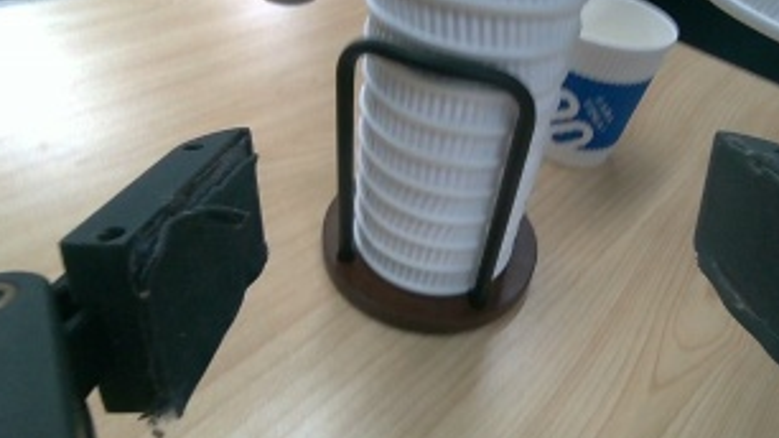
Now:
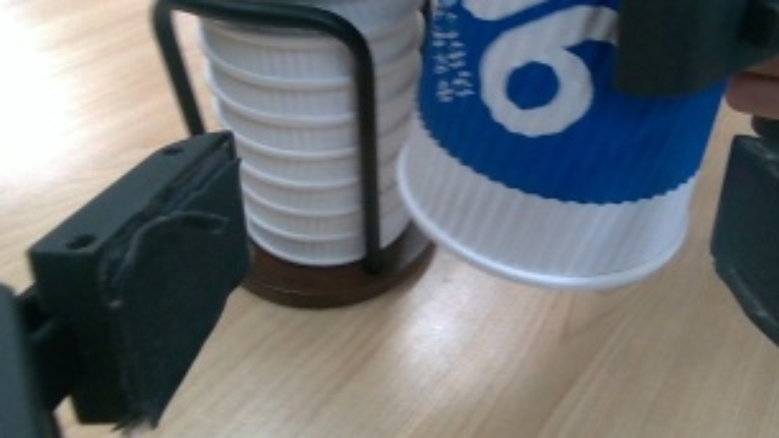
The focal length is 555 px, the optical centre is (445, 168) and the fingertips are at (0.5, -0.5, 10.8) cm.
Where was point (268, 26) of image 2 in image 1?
[448, 79]
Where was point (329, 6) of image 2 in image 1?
[507, 67]
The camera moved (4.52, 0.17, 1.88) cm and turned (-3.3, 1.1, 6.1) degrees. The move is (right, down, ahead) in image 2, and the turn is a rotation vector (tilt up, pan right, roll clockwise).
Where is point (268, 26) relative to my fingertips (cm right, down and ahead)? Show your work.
In image 1: (448, 79)
Lens distortion: small
Corrected for the turn = (448, 79) rotated by (3.3, -1.1, -6.1) degrees = (426, 47)
Disparity in x = 426 - 268 = 158 px
Pixels from centre = 426 - 445 = -19 px
Depth = (focal length * move right - pixels from centre * move ahead) / disparity = (555 * 4.52 - (-19) * 1.88) / 158 = (2508.6 - (-35.72)) / 158 = 2544.32 / 158 = 16.1 cm
Right of the camera = (x - centre x) * depth / focal length = (268 - 445) * 16.1 / 555 = -5.1 cm
Down from the camera = (y - centre y) * depth / focal length = (26 - 168) * 16.1 / 555 = -4.1 cm
From the fingertips = (right, down, depth) - fingertips = (-5.1, -4.1, 16.1) - (0.5, -0.5, 10.8) = (-5.6, -3.6, 5.3) cm
Would the fingertips close on that exact spot? no
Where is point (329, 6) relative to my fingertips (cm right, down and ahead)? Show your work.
In image 1: (507, 67)
Lens distortion: small
Corrected for the turn = (507, 67) rotated by (3.3, -1.1, -6.1) degrees = (484, 28)
Disparity in x = 484 - 329 = 155 px
Pixels from centre = 484 - 445 = 39 px
Depth = (focal length * move right - pixels from centre * move ahead) / disparity = (555 * 4.52 - 39 * 1.88) / 155 = (2508.6 - 73.32) / 155 = 2435.28 / 155 = 15.7 cm
Right of the camera = (x - centre x) * depth / focal length = (329 - 445) * 15.7 / 555 = -3.3 cm
Down from the camera = (y - centre y) * depth / focal length = (6 - 168) * 15.7 / 555 = -4.6 cm
From the fingertips = (right, down, depth) - fingertips = (-3.3, -4.6, 15.7) - (0.5, -0.5, 10.8) = (-3.8, -4.1, 4.9) cm
Would the fingertips close on that exact spot? no
